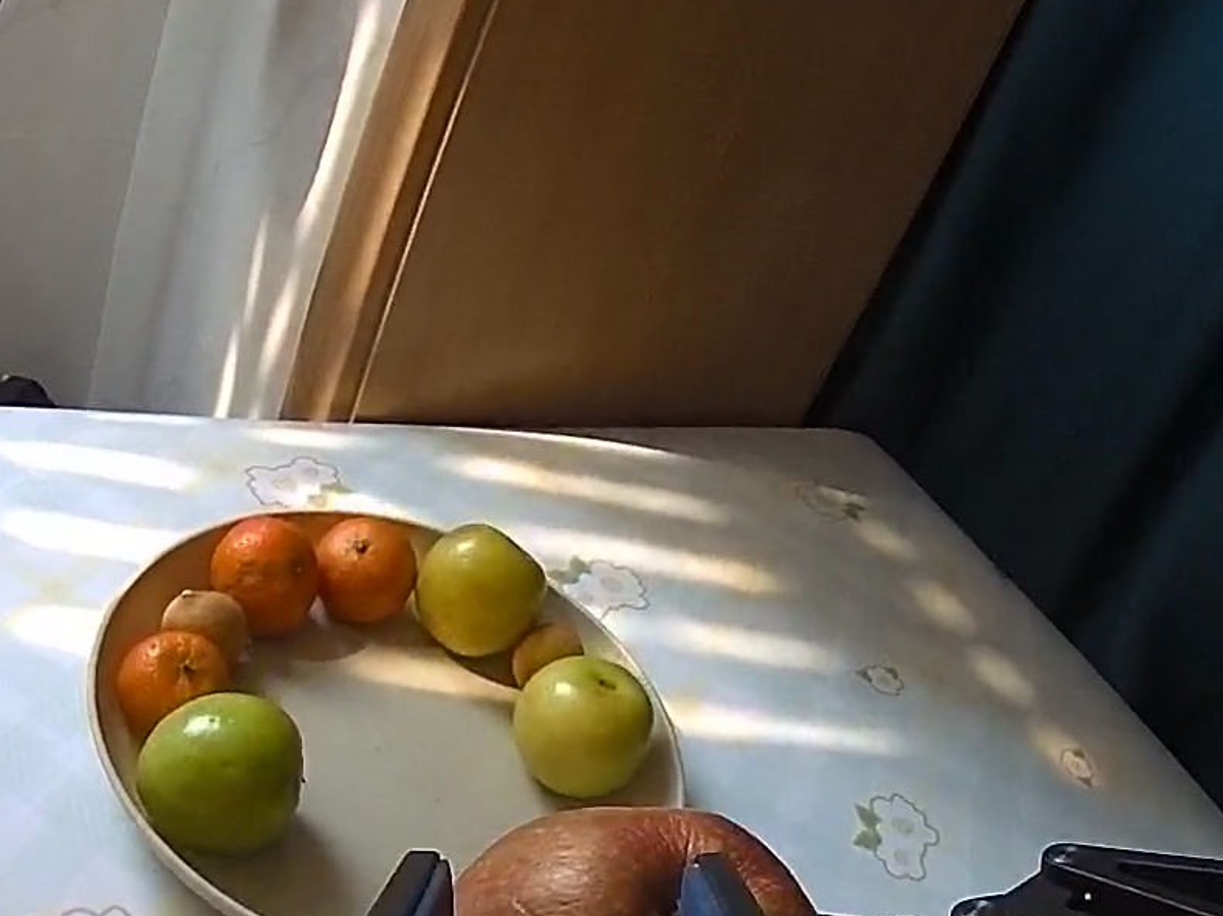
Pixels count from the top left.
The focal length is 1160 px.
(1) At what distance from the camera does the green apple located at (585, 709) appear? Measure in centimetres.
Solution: around 37.7 cm
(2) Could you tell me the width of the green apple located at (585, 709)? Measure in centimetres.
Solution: around 4.5 cm
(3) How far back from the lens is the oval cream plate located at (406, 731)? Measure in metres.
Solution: around 0.393 m
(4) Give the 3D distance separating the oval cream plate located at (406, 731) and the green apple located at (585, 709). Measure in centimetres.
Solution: around 6.4 cm
